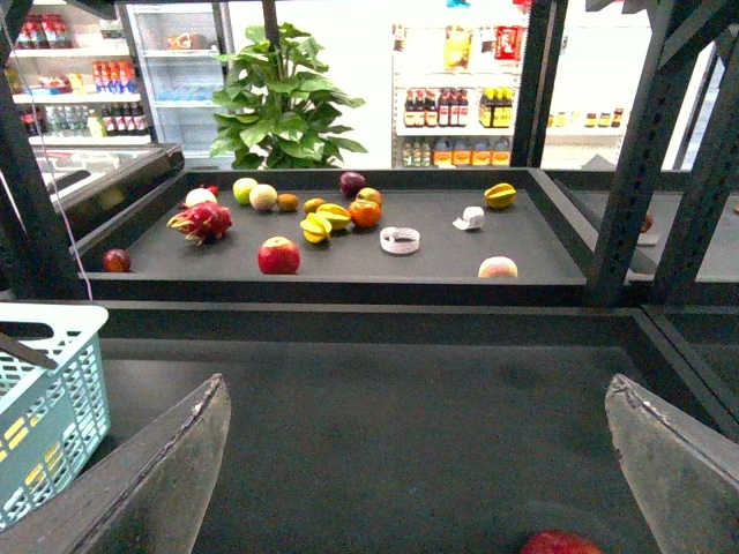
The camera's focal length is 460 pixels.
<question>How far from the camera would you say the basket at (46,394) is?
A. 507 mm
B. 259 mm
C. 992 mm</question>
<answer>A.</answer>
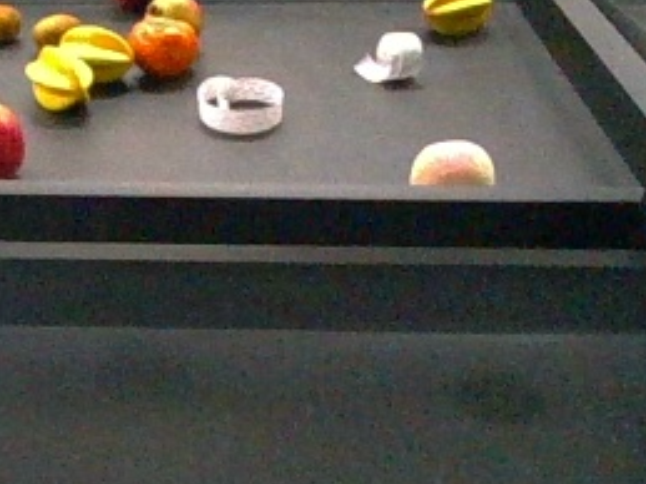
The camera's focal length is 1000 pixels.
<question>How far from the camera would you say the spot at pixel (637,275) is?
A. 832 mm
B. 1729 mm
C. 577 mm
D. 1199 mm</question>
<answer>A.</answer>
